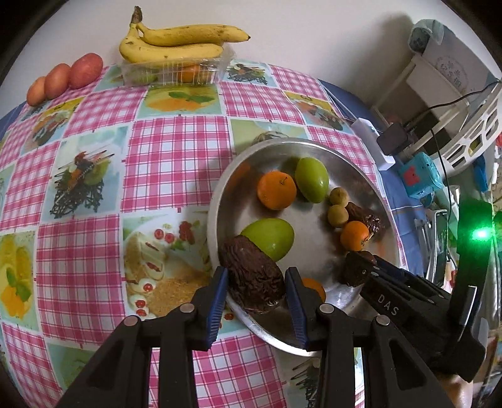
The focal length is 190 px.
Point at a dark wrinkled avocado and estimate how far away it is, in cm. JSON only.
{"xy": [257, 287], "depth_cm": 10.8}
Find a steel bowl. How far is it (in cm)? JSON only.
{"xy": [236, 206], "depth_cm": 18.0}
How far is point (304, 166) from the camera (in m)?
0.200
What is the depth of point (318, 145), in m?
0.215
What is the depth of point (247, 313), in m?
0.127
